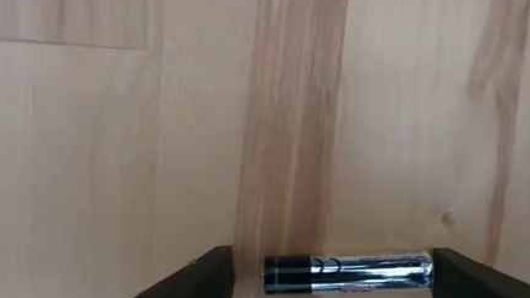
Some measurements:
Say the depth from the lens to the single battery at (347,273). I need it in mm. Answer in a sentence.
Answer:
Looking through the camera, the single battery at (347,273) is about 99 mm away.
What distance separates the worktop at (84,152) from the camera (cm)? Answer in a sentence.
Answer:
The distance from the camera to the worktop at (84,152) is 9.8 cm.
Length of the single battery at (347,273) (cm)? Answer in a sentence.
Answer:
At its longest, the single battery at (347,273) measures roughly 4.2 cm.
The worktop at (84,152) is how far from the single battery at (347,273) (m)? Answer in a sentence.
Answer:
A straight line from the single battery at (347,273) to the worktop at (84,152) would be 0.071 m long.
